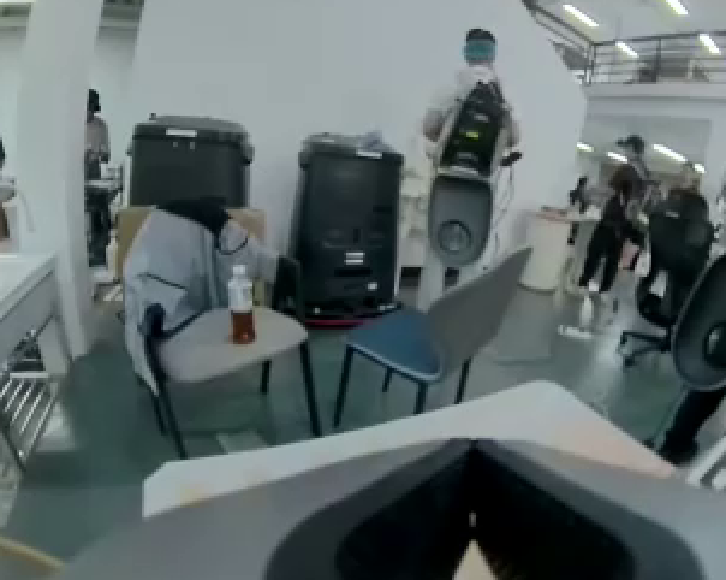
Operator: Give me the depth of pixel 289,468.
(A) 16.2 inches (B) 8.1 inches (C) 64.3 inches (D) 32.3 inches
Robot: (A) 16.2 inches
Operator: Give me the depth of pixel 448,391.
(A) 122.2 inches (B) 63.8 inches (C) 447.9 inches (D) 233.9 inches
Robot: (B) 63.8 inches
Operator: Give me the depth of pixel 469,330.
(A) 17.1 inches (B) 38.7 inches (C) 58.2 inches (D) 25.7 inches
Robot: (B) 38.7 inches
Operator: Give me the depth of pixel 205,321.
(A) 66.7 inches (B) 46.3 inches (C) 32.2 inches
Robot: (B) 46.3 inches
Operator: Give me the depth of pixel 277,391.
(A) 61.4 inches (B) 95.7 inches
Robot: (A) 61.4 inches
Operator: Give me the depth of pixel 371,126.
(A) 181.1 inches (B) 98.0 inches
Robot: (B) 98.0 inches
